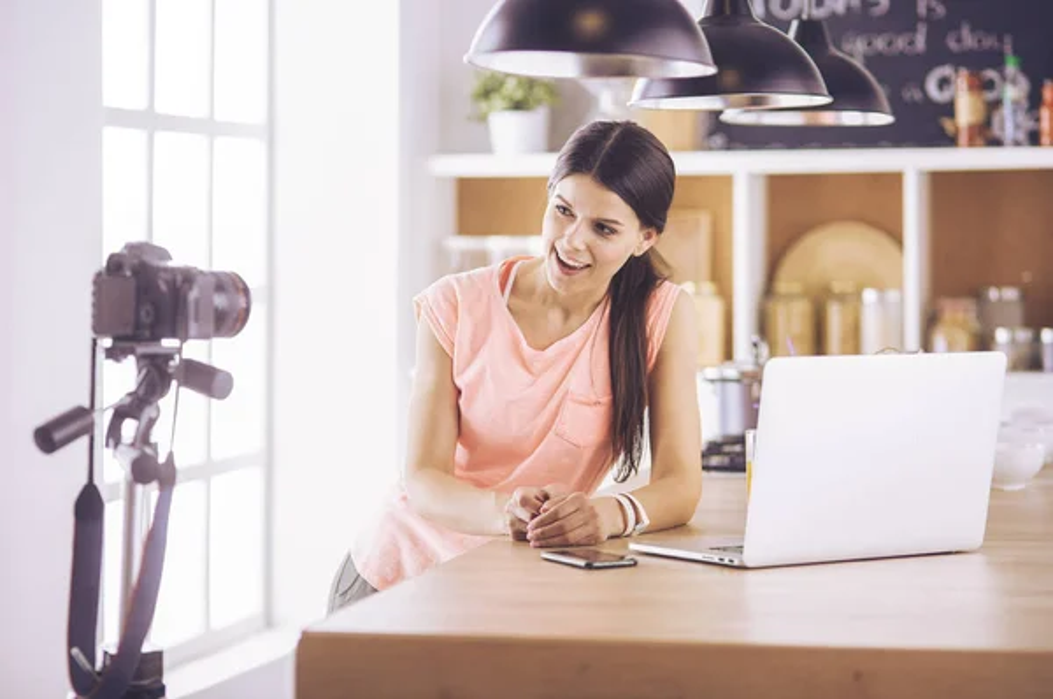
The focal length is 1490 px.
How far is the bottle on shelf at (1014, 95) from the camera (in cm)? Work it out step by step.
Endpoints: (1009, 43), (1011, 146)
Real size ≈ 31.2 cm
Size in the image = √((1011 - 1009)² + (146 - 43)²) = 103 px
Depth = focal length · real size / size in the image = 1490 · 31.2 / 103 = 451.3 cm
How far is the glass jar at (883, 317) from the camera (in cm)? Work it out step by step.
Endpoints: (874, 288), (874, 353)
Real size ≈ 20.1 cm
Size in the image = 353 - 288 = 65 px
Depth = focal length · real size / size in the image = 1490 · 20.1 / 65 = 460.8 cm
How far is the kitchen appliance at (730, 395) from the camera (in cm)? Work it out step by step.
Endpoints: (754, 335), (729, 472)
Real size ≈ 29.7 cm
Size in the image = √((754 - 729)² + (472 - 335)²) = 139 px
Depth = focal length · real size / size in the image = 1490 · 29.7 / 139 = 318.4 cm
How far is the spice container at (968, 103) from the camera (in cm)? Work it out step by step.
Endpoints: (970, 70), (970, 147)
Real size ≈ 23.3 cm
Size in the image = 147 - 70 = 77 px
Depth = focal length · real size / size in the image = 1490 · 23.3 / 77 = 450.9 cm
